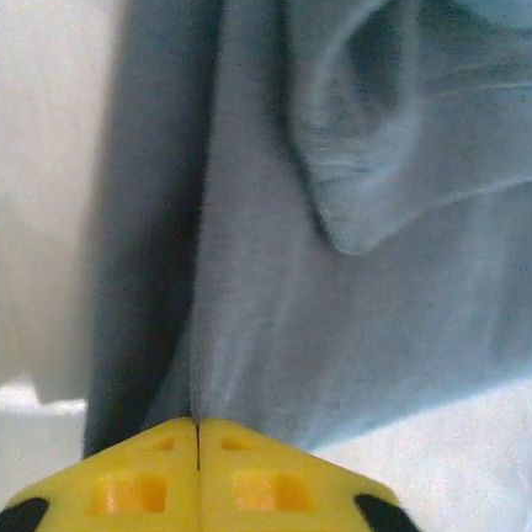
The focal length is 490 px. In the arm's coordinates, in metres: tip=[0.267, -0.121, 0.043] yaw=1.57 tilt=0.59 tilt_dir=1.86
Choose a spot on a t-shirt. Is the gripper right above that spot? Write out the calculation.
T-shirt: pixel (362, 275)
Where the gripper would land: (130, 377)
Error right in the image ≈ 0.074 m
Error up in the image ≈ 0.014 m
Image right, in the arm's axes = (cos(yaw), sin(yaw)) = (cos(1.57), sin(1.57)) = (0.001, 1.000)
Image up, in the arm's axes = (-sin(yaw), cos(yaw)) = (-1.000, 0.001)
Move = error right × image right + error up × image up = 0.074 × (0.001, 1.000) + 0.014 × (-1.000, 0.001) = (-0.014, 0.074) m
New position = tip + move = (0.267, -0.121) + (-0.014, 0.074) = (0.253, -0.047) m
Distance to move = √((-0.014)² + 0.074²) = 0.075 m
Lined up (within 0.02 m)? 0.075 ≥ 0.02, so no
